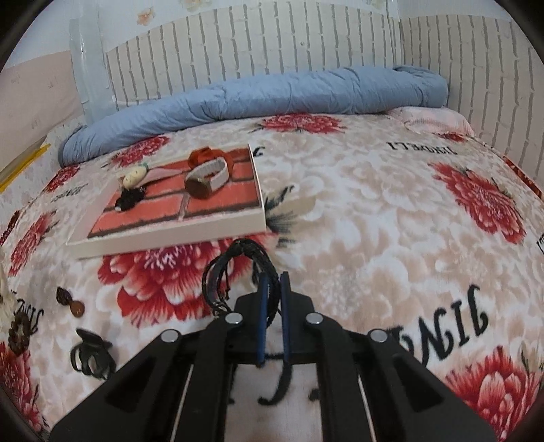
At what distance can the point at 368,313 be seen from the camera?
163mm

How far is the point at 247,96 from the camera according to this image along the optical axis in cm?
67.4

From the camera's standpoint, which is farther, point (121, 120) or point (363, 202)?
point (121, 120)

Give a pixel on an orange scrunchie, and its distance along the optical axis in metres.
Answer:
[204, 156], 0.348 metres

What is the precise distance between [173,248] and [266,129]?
1.524ft

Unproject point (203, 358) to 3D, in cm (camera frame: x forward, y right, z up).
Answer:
(5.0, -2.1, -4.0)

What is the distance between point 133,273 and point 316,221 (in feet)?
0.81

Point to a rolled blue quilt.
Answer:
(255,99)

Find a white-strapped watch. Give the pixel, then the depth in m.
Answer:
[207,179], 0.302 m

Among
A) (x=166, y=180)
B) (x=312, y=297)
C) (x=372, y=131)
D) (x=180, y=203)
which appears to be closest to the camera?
(x=312, y=297)

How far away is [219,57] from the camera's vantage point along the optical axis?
857 millimetres

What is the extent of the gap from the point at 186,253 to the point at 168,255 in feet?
0.08

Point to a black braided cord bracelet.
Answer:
(235,269)

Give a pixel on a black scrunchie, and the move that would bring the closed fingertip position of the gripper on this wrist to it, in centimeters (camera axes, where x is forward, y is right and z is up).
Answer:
(129, 199), offset (19.0, -26.5, 8.0)

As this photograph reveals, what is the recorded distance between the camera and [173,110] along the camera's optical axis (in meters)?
0.67

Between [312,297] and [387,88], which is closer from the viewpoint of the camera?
[312,297]

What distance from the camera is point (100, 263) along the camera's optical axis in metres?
0.23

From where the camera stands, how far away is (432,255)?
196mm

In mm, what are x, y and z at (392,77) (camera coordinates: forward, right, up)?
(601, 492, 600)

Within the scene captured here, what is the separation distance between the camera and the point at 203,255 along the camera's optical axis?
241mm

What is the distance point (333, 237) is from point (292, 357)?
19.3 cm

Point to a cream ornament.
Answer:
(134, 177)

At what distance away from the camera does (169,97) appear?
0.74m
